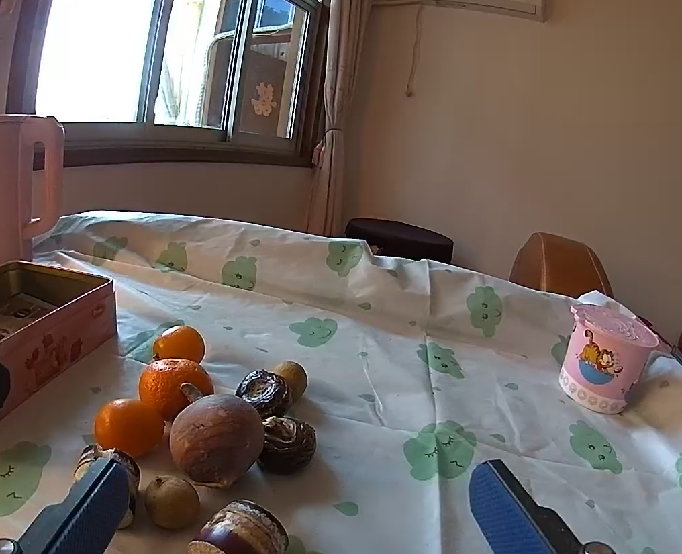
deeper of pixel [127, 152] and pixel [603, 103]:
Pixel [603, 103]
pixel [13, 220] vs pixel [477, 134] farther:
Pixel [477, 134]
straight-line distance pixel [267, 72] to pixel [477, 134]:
1.28 m
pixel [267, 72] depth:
2.09 m
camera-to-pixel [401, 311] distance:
0.45 m
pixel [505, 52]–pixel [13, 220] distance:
2.63 m
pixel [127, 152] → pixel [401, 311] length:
1.31 m
